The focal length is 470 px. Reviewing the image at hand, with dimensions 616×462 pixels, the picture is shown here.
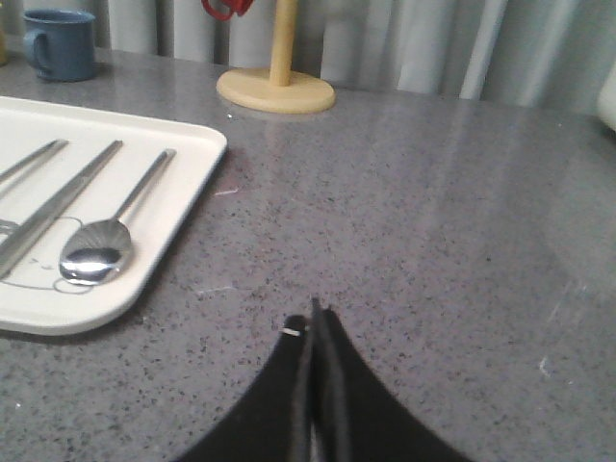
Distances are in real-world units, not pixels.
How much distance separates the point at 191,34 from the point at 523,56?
46.5cm

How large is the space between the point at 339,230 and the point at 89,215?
171mm

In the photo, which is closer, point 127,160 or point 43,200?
point 43,200

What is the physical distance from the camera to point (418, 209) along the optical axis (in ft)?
1.255

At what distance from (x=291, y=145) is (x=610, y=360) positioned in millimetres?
310

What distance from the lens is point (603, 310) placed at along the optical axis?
11.76 inches

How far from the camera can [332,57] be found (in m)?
0.664

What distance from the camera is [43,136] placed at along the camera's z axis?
16.16 inches

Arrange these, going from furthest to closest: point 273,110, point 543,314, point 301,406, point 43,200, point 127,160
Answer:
point 273,110
point 127,160
point 43,200
point 543,314
point 301,406

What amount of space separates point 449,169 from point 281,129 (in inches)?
6.88

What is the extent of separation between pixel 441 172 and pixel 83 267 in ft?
1.051

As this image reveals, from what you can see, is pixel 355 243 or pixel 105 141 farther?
pixel 105 141

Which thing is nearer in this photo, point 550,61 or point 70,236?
point 70,236

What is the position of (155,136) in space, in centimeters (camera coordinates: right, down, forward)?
(-13.7, -7.7, 43.7)

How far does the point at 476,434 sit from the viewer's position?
0.210 metres

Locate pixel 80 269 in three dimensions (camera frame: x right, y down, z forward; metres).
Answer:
(-0.125, 0.028, 0.265)

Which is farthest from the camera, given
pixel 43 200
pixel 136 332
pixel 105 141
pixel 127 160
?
pixel 105 141

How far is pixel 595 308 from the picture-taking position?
0.300 metres

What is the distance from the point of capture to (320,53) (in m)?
0.676

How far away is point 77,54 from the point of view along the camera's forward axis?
54.1 cm

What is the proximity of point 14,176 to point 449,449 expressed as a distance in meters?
0.371

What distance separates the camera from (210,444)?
65 mm

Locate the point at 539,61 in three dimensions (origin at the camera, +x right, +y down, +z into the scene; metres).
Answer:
(0.319, -0.216, 0.650)
